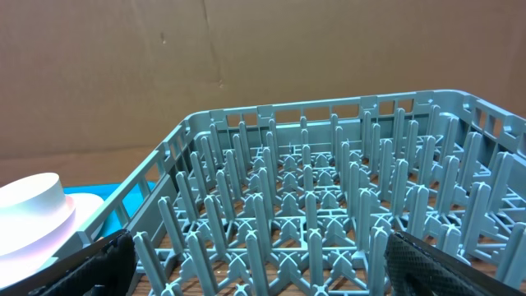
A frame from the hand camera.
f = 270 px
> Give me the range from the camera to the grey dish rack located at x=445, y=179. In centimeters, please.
31.6
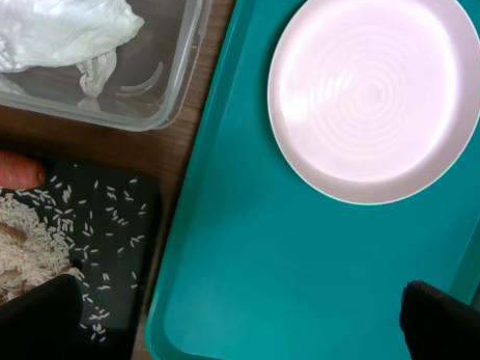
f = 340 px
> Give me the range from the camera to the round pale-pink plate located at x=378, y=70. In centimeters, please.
28.5
